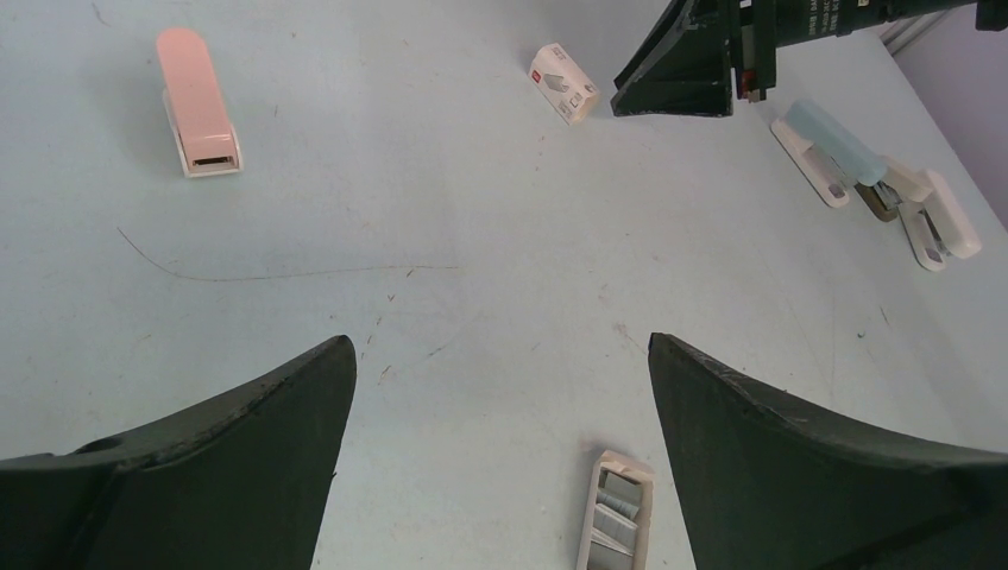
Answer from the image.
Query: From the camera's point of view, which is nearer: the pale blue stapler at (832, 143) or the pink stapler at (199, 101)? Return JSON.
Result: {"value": "pink stapler"}
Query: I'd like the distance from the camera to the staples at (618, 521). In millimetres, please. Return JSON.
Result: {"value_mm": 261}
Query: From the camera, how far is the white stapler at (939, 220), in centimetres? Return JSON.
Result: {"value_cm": 48.9}
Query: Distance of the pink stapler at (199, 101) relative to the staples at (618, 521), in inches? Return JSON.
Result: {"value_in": 11.6}
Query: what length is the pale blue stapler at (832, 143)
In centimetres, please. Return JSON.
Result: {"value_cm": 9.3}
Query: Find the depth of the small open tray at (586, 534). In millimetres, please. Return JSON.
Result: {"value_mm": 252}
